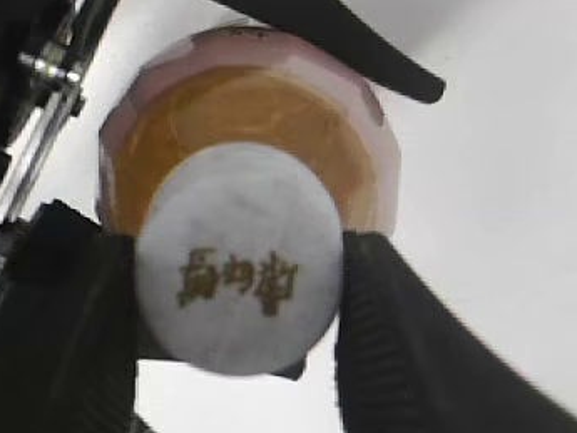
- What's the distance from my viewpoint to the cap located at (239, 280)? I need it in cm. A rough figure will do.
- roughly 11 centimeters
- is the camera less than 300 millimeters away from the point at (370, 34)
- yes
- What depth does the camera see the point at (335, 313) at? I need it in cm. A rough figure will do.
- roughly 11 centimeters
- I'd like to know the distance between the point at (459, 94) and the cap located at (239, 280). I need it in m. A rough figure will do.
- roughly 0.23 meters
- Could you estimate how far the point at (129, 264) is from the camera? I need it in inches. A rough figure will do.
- roughly 4 inches
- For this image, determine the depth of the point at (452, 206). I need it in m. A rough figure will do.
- roughly 0.34 meters
